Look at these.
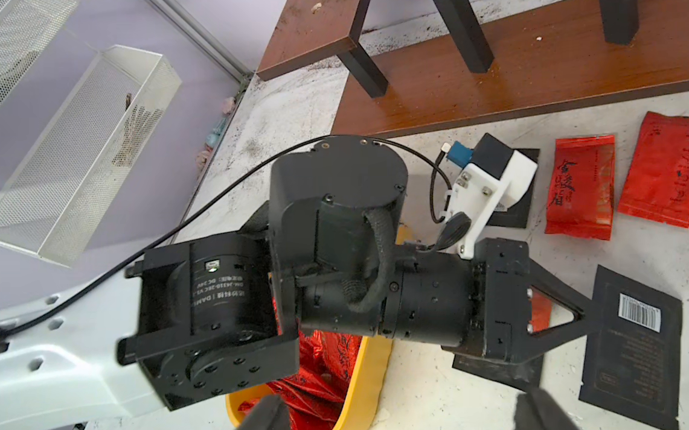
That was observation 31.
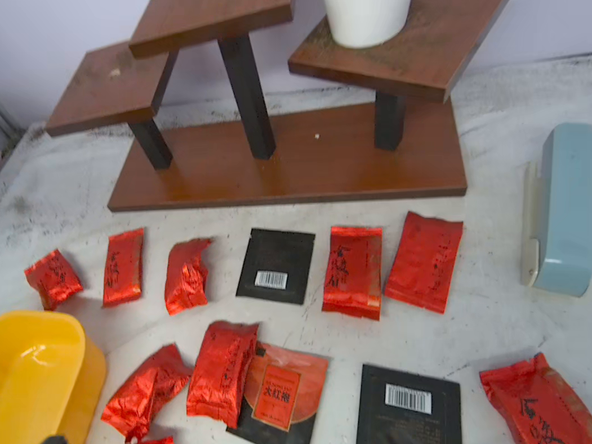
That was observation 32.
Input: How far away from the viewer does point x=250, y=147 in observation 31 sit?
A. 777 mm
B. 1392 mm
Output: A
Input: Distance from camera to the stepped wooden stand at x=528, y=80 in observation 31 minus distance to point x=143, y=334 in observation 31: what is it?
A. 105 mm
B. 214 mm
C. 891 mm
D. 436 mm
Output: B
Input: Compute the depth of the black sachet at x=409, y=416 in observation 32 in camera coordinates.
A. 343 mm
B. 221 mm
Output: A
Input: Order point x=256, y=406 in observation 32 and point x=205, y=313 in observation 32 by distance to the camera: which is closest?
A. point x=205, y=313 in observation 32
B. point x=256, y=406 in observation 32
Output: B
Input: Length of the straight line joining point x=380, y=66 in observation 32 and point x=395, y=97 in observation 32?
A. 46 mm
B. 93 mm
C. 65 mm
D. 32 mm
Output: B
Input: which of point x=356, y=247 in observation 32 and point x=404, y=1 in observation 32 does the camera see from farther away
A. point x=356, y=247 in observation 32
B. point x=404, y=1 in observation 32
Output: A
